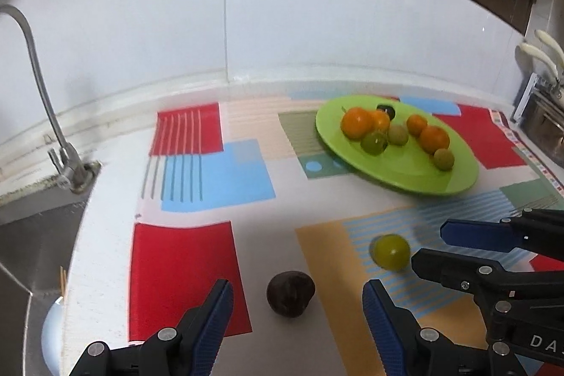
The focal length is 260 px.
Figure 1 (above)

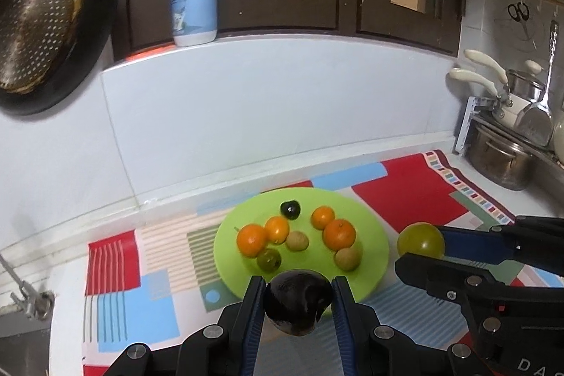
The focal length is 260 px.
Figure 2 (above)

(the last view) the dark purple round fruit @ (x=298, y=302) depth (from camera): 10.0 cm
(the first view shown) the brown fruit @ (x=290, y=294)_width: 2.8 cm
